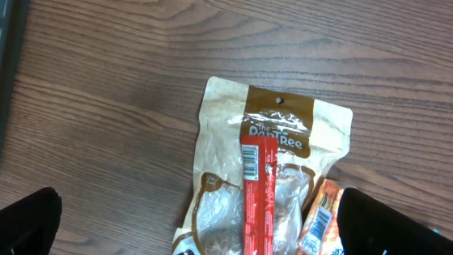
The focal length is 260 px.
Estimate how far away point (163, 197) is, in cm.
29.2
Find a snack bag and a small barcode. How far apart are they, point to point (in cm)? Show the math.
Snack bag: at (243, 110), depth ≈ 26.5 cm
Small barcode: at (251, 150), depth ≈ 24.9 cm
Gap across the image ≈ 3.8 cm
Depth gap = 26.5 - 24.9 = 1.6 cm
Distance = √(gap across the image² + depth gap²) = √(3.8² + 1.6²) = 4.1 cm
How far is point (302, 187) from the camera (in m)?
0.26
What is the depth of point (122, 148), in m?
0.29
